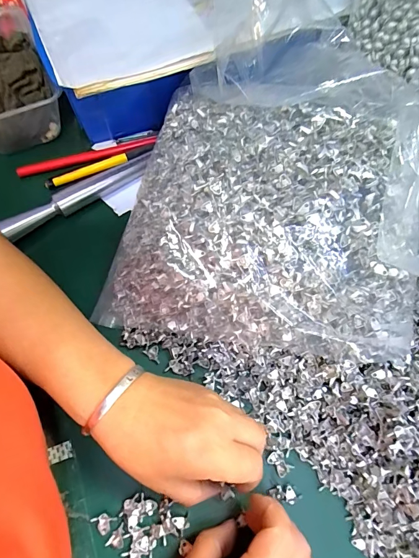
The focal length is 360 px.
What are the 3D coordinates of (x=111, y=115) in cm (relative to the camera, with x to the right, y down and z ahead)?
(-10.7, -18.0, 40.0)

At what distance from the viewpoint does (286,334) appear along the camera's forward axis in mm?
269

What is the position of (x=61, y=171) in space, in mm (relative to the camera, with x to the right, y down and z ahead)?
(-164, -119, 402)

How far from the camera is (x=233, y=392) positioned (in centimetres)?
29.7

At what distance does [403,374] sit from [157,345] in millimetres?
196

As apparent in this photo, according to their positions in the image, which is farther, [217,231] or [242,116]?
[242,116]

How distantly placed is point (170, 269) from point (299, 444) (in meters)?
0.17

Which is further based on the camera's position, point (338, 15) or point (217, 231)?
point (338, 15)

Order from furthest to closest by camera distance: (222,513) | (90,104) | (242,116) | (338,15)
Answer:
(90,104)
(338,15)
(242,116)
(222,513)

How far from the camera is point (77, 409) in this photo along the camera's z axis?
22.8 centimetres

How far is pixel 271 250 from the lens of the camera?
0.832 ft

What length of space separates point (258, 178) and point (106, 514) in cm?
27.8

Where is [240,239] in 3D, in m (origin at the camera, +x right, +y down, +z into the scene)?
(0.024, -0.030, 0.271)

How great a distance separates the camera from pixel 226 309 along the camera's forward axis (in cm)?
28.4

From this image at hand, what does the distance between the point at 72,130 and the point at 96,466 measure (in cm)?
35.5

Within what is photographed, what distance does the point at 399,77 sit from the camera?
28.5 cm

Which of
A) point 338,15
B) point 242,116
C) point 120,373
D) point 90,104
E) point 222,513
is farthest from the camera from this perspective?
point 90,104

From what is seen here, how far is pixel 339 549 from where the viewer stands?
10.20 inches

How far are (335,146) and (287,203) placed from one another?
5.4 centimetres

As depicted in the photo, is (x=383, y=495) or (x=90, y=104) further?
(x=90, y=104)

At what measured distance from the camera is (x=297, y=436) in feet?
0.92

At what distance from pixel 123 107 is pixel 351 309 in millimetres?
314

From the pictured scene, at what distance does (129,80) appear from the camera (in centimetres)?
31.9
